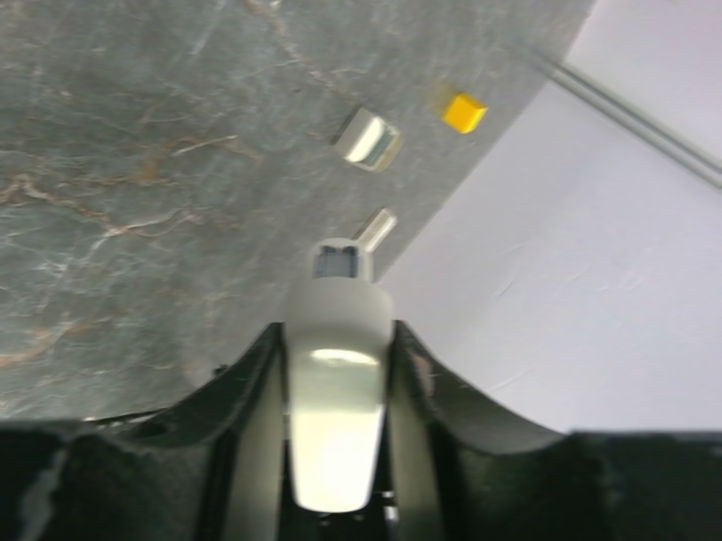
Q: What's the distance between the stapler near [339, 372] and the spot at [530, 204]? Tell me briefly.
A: ~78.0 centimeters
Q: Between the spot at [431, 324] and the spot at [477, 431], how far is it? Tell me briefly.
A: My estimate is 74.7 centimeters.
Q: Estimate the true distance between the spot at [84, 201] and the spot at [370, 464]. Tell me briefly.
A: Around 13.0 centimeters, point to point.
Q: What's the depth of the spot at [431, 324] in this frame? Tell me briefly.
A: The depth is 80.9 centimeters.
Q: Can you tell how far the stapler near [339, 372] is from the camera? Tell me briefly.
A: The depth is 12.7 centimeters.
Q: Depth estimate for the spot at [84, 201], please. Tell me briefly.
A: Estimated at 16.1 centimeters.
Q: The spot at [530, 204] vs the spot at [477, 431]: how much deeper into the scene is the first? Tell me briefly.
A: Something like 76.6 centimeters.
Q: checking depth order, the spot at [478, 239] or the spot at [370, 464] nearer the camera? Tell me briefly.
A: That's the spot at [370, 464].
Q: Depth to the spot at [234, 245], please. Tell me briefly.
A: Close to 27.6 centimeters.
